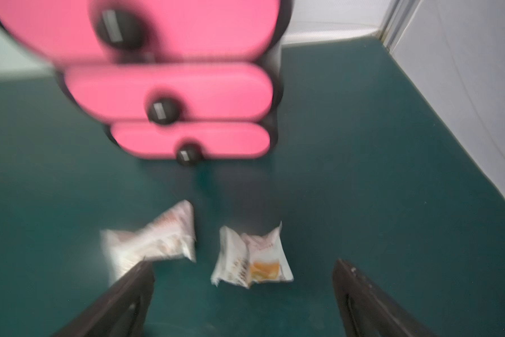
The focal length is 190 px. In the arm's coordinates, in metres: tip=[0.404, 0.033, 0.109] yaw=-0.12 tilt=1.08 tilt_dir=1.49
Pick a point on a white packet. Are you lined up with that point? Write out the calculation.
White packet: at (251, 258)
Where the gripper would land if it went straight down: (244, 291)
Error right in the picture ~ 0.007 m
Error up in the picture ~ 0.023 m
Picture right, in the arm's axes = (cos(yaw), sin(yaw)) = (cos(-0.12), sin(-0.12)) = (0.993, -0.120)
Picture up, in the arm's axes = (-sin(yaw), cos(yaw)) = (0.120, 0.993)
Move = error right * picture right + error up * picture up = 0.007 * (0.993, -0.120) + 0.023 * (0.120, 0.993) = (0.010, 0.022) m
Goal = tip + move = (0.404, 0.033) + (0.010, 0.022) = (0.414, 0.055) m
Distance to move = sqrt(0.010**2 + 0.022**2) = 0.024 m
Lined up (within 0.02 m)? 0.024 >= 0.02, so no
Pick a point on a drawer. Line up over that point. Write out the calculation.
Drawer: at (168, 91)
Where the gripper would land if it went straight down: (244, 291)
Error right in the picture ~ -0.061 m
Error up in the picture ~ 0.131 m
Picture right, in the arm's axes = (cos(yaw), sin(yaw)) = (cos(-0.12), sin(-0.12)) = (0.993, -0.120)
Picture up, in the arm's axes = (-sin(yaw), cos(yaw)) = (0.120, 0.993)
Move = error right * picture right + error up * picture up = -0.061 * (0.993, -0.120) + 0.131 * (0.120, 0.993) = (-0.045, 0.137) m
Goal = tip + move = (0.404, 0.033) + (-0.045, 0.137) = (0.359, 0.170) m
Distance to move = sqrt((-0.045)**2 + 0.137**2) = 0.144 m
Lined up before moving (within 0.02 m)? 0.144 >= 0.02, so no
